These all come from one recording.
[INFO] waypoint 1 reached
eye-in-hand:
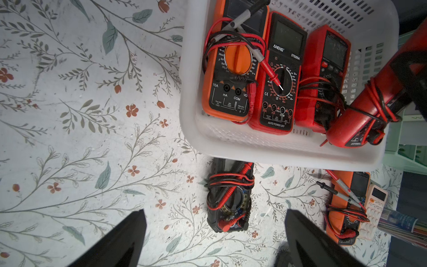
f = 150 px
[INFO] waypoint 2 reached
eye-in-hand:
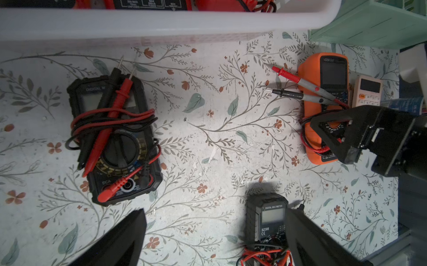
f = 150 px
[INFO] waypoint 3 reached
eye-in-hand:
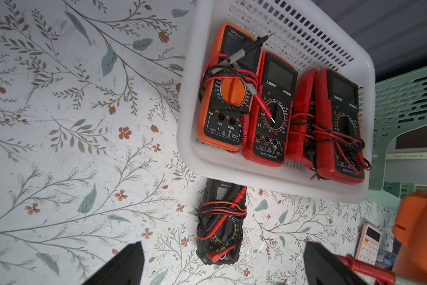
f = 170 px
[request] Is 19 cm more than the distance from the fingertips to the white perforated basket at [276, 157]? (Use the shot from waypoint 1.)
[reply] yes
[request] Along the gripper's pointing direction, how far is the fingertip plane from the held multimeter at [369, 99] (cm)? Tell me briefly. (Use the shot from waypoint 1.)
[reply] Roughly 13 cm.
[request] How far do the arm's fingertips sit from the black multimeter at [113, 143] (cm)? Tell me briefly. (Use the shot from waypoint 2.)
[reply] The fingertips are 12 cm from the black multimeter at [113, 143].
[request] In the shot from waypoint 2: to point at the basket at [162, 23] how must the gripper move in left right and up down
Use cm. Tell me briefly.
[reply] Go 3 cm to the left and 10 cm up.
